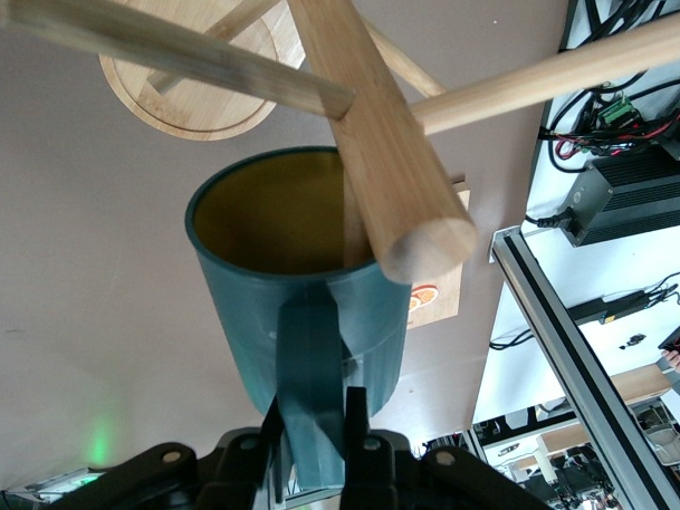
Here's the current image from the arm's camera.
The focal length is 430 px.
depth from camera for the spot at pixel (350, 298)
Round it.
13 centimeters
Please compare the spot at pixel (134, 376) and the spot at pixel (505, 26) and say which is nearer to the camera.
The spot at pixel (505, 26)
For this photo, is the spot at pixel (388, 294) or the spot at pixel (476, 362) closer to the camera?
The spot at pixel (388, 294)
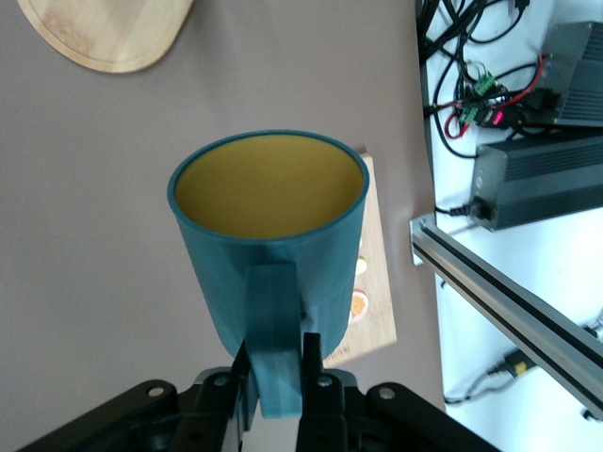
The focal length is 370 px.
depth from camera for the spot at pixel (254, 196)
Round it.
19 centimeters
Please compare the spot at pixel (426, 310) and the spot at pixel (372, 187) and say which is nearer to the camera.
The spot at pixel (372, 187)
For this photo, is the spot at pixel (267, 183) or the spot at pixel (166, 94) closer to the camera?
The spot at pixel (267, 183)
